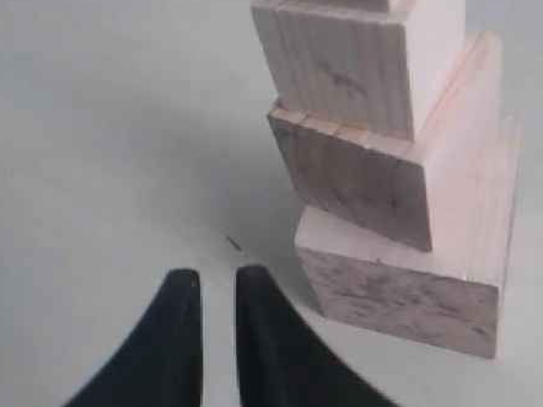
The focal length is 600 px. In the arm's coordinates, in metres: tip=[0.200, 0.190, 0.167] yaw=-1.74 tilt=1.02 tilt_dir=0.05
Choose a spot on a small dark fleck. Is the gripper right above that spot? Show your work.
Small dark fleck: at (235, 244)
Where the gripper would land: below the image
Offset right in the image ≈ -0.051 m
Offset up in the image ≈ 0.120 m
Image right, in the arm's axes = (cos(yaw), sin(yaw)) = (cos(-1.74), sin(-1.74)) = (-0.168, -0.986)
Image up, in the arm's axes = (-sin(yaw), cos(yaw)) = (0.986, -0.168)
Move = offset right · image right + offset up · image up = -0.051 · (-0.168, -0.986) + 0.120 · (0.986, -0.168) = (0.127, 0.030) m
Target = tip + move = (0.200, 0.190) + (0.127, 0.030) = (0.327, 0.220) m
Length of the move = √(0.127² + 0.030²) = 0.130 m
Lined up (within 0.02 m)? 0.130 ≥ 0.02, so no
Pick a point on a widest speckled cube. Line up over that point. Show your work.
Widest speckled cube: at (407, 285)
Where the gripper would land: below the image
Offset right in the image ≈ 0.039 m
Offset up in the image ≈ 0.055 m
Image right, in the arm's axes = (cos(yaw), sin(yaw)) = (cos(-1.74), sin(-1.74)) = (-0.168, -0.986)
Image up, in the arm's axes = (-sin(yaw), cos(yaw)) = (0.986, -0.168)
Move = offset right · image right + offset up · image up = 0.039 · (-0.168, -0.986) + 0.055 · (0.986, -0.168) = (0.048, -0.048) m
Target = tip + move = (0.200, 0.190) + (0.048, -0.048) = (0.248, 0.142) m
Length of the move = √(0.048² + (-0.048)²) = 0.068 m
Lined up before the move (within 0.02 m)? 0.068 ≥ 0.02, so no
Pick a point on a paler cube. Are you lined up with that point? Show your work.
Paler cube: at (358, 71)
Where the gripper would land: below the image
Offset right in the image ≈ 0.036 m
Offset up in the image ≈ 0.081 m
Image right, in the arm's axes = (cos(yaw), sin(yaw)) = (cos(-1.74), sin(-1.74)) = (-0.168, -0.986)
Image up, in the arm's axes = (-sin(yaw), cos(yaw)) = (0.986, -0.168)
Move = offset right · image right + offset up · image up = 0.036 · (-0.168, -0.986) + 0.081 · (0.986, -0.168) = (0.074, -0.049) m
Target = tip + move = (0.200, 0.190) + (0.074, -0.049) = (0.274, 0.141) m
Length of the move = √(0.074² + (-0.049)²) = 0.089 m
Lined up (within 0.02 m)? 0.089 ≥ 0.02, so no
